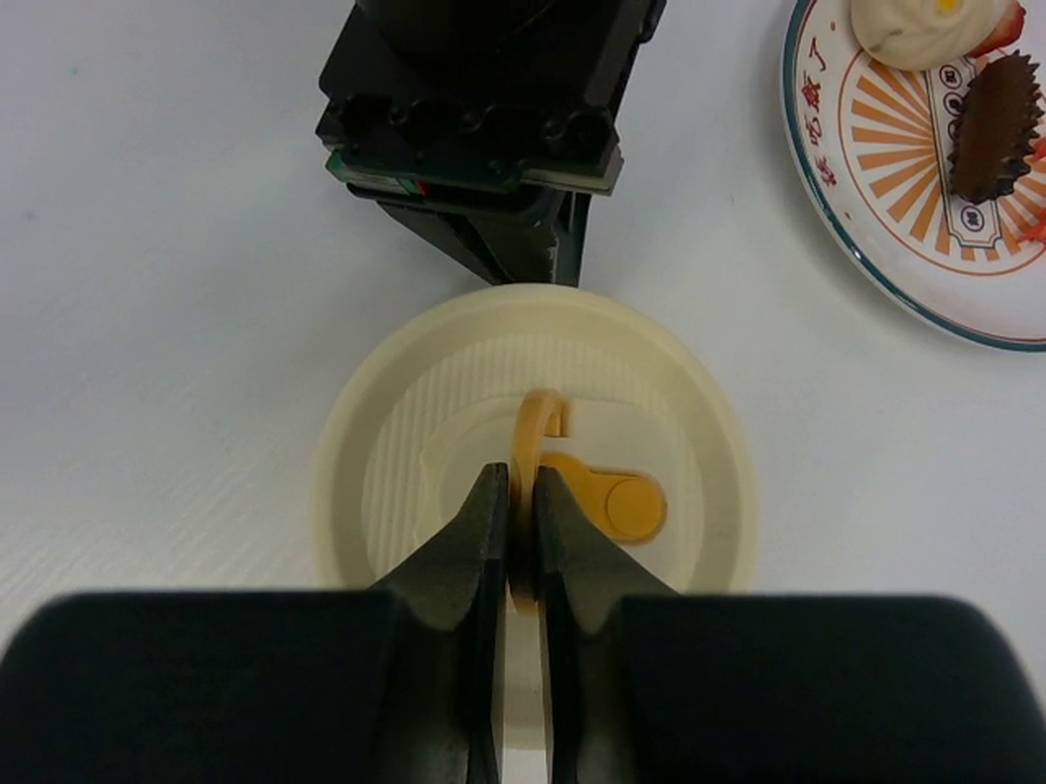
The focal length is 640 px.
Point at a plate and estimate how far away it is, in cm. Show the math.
Location: (427, 409)
Endpoints: (325, 434), (743, 440)
Size in pixels = √((743 − 325)² + (440 − 434)²) = 418 px
True size ≈ 10.8 cm
Distance from the camera = focal length × true size ÷ size in pixels = 640 × 10.8 ÷ 418 = 16.5 cm
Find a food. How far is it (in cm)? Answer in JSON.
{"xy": [1001, 115], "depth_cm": 26.9}
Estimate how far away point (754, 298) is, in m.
0.257
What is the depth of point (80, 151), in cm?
21.0
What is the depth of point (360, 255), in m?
0.225
